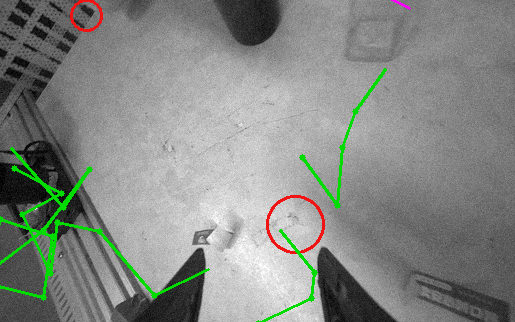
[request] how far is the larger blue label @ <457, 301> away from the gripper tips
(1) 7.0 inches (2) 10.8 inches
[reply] (1)
